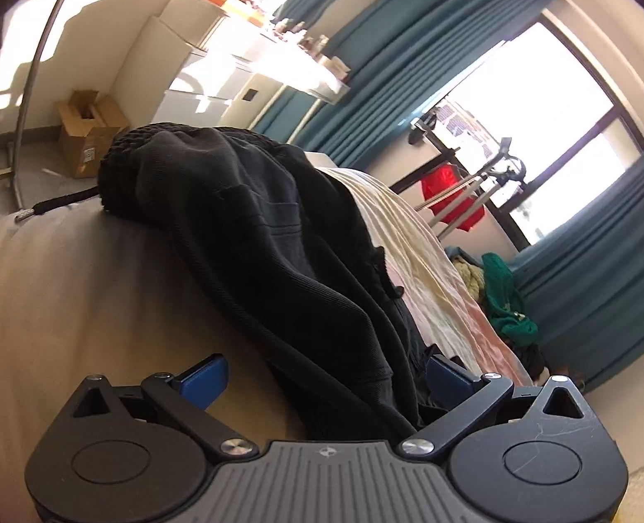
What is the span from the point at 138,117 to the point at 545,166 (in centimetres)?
230.7

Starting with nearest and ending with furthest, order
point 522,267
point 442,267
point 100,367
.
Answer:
point 100,367 → point 442,267 → point 522,267

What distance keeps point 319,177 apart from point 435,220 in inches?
50.12

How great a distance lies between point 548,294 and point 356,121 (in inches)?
65.98

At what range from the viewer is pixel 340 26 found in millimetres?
1630

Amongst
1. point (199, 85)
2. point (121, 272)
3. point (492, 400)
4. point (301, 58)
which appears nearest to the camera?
point (492, 400)

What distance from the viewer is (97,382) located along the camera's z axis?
0.075 meters

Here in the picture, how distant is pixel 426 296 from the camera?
59.8cm

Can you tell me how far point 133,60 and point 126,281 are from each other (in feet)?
4.274

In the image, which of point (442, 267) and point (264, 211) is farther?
point (442, 267)

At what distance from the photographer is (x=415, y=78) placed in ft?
5.305

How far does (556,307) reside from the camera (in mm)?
1575

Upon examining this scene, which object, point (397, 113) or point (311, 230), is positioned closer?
point (311, 230)

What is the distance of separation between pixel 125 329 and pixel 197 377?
114 millimetres

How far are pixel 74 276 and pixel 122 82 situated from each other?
1.317 metres

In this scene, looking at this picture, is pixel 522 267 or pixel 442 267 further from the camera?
pixel 522 267

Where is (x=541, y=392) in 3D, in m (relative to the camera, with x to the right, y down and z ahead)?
(0.068, 0.039, 0.071)

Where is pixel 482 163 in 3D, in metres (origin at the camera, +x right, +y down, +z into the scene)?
(1.081, -0.689, 1.826)

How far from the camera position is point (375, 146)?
1.855 m

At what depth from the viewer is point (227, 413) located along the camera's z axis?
0.632 feet

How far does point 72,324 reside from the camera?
0.149 meters

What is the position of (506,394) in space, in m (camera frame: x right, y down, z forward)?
(0.057, 0.040, 0.076)

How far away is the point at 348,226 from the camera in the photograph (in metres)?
0.366
